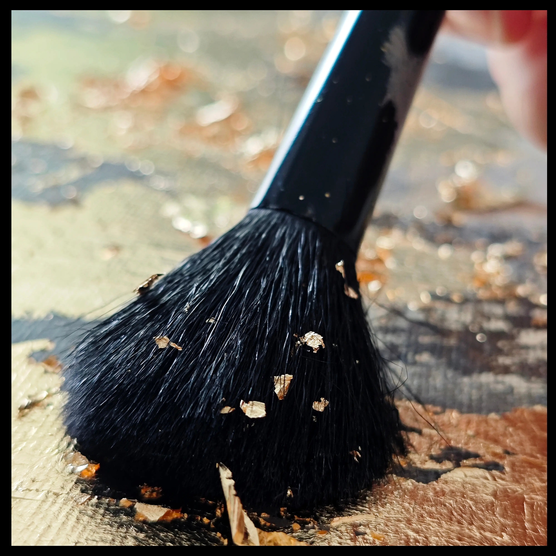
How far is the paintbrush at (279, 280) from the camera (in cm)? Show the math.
Edges: (347, 12), (304, 508)
Real size across the view ≈ 6.3 cm
Size in pixels = sqrt((347 - 304)^2 + (508 - 12)^2) = 498 px
Focal length ≈ 790 px
Depth = focal length * real size / size in pixels = 790 * 6.3 / 498 = 10.0 cm
